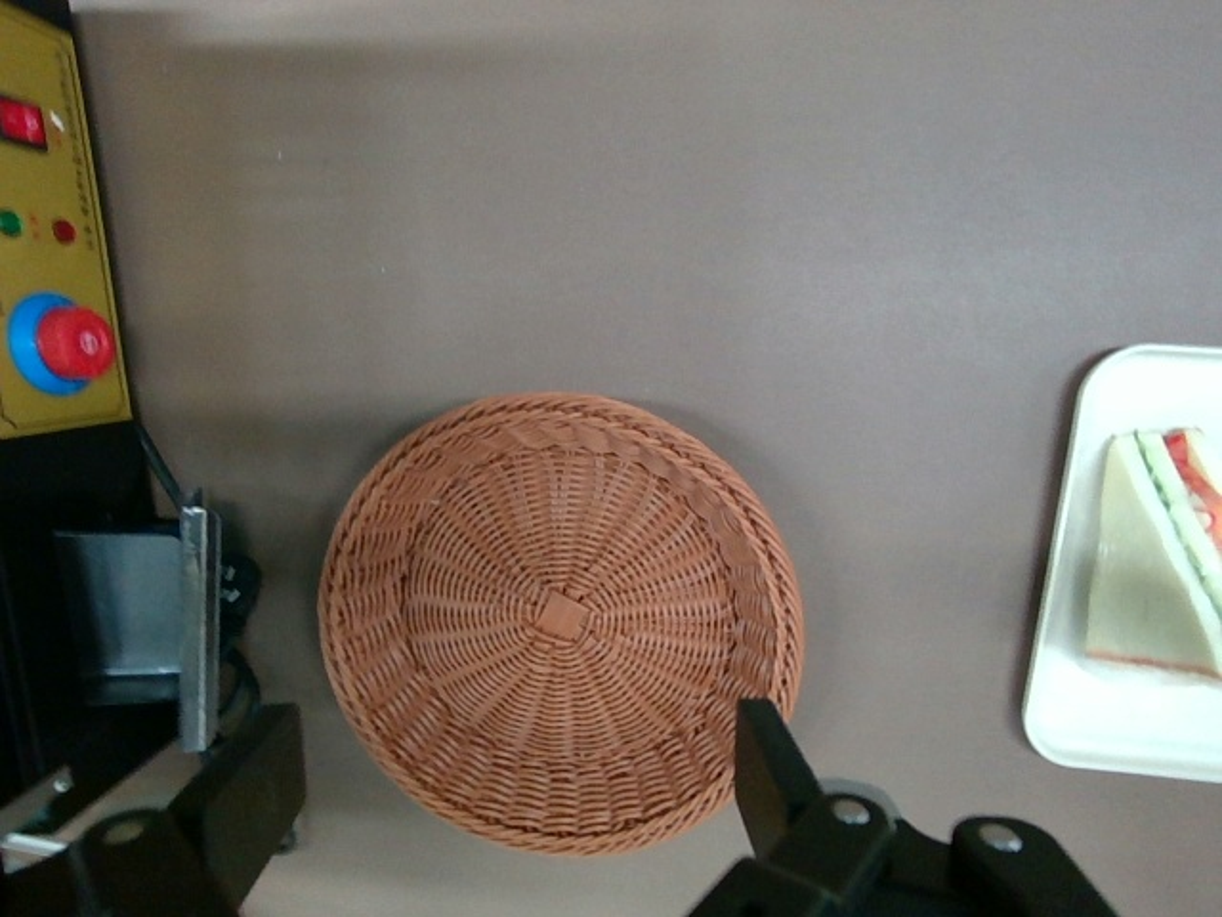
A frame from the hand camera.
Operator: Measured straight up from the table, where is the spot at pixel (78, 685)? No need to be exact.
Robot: 84 millimeters
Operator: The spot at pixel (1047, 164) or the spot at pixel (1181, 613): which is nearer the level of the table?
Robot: the spot at pixel (1047, 164)
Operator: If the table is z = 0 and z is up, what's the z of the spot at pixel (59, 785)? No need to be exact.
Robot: 118 millimeters
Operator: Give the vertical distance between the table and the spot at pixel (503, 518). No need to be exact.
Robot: 18 millimeters
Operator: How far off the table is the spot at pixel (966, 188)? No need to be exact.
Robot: 0 millimeters
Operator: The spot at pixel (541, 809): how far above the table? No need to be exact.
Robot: 39 millimeters
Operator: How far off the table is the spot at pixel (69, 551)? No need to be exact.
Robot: 79 millimeters
